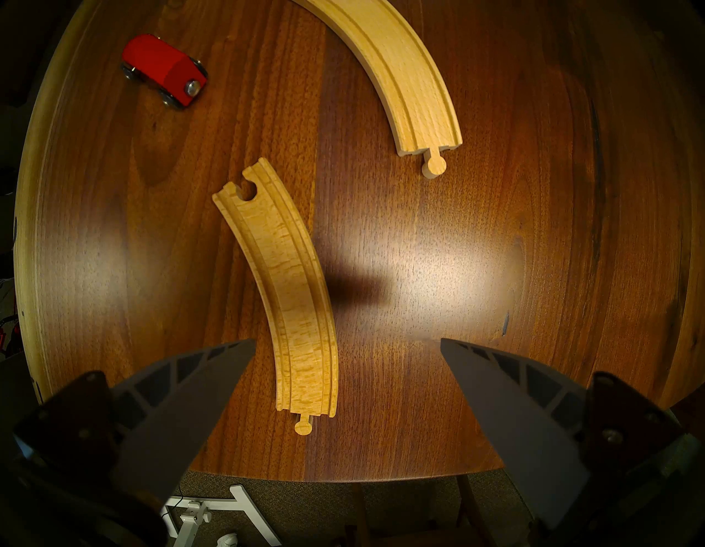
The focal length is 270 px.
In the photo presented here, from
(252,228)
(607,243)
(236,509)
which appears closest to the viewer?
(252,228)

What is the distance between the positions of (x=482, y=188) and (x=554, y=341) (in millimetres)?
133

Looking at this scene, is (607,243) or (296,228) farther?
(607,243)

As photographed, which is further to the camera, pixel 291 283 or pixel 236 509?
pixel 236 509

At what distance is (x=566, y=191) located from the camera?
0.580ft

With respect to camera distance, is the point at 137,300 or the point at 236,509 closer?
the point at 137,300

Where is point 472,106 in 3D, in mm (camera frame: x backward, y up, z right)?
(-166, 111, 84)

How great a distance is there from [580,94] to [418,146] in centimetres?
16.1

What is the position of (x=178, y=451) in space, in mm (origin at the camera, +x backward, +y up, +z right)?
(-65, -50, -47)

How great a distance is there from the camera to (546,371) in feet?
0.226

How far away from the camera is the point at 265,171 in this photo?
15.2 cm

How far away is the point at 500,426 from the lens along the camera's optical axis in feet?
0.239

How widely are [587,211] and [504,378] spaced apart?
19.3 centimetres

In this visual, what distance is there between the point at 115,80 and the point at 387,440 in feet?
1.090

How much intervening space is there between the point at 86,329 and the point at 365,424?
0.220 metres

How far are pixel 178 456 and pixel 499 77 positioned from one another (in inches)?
10.37

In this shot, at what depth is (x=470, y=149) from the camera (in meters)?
0.169

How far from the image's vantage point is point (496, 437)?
74 mm

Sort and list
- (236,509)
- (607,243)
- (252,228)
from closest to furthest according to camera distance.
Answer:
(252,228) → (607,243) → (236,509)

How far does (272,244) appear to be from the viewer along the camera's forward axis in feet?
0.515

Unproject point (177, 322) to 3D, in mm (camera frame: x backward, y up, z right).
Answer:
(-170, -35, -115)

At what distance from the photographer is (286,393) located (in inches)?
6.73

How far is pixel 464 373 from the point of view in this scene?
3.60 inches
